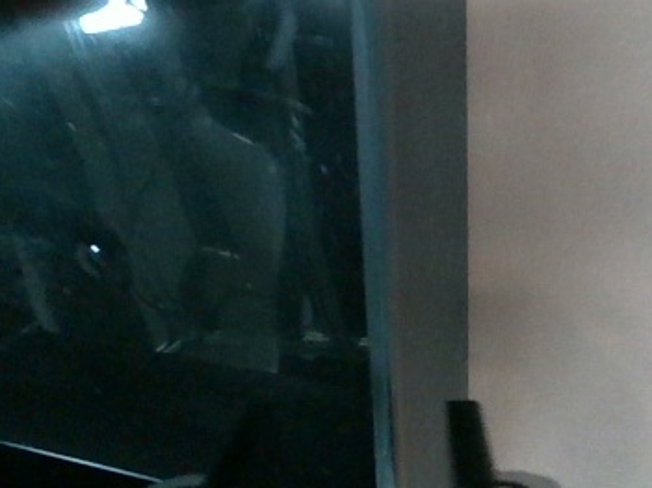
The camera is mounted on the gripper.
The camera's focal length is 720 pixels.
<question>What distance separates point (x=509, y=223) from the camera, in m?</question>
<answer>Around 0.224m.</answer>
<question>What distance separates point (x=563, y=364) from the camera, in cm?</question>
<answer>Looks like 23.6cm.</answer>
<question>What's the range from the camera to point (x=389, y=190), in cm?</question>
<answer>Somewhere near 12.9cm.</answer>
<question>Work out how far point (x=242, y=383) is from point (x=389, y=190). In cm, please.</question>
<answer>I'd say 17.1cm.</answer>
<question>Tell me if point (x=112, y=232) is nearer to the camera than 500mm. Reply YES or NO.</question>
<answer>YES</answer>
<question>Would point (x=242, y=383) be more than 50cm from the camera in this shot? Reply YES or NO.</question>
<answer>NO</answer>
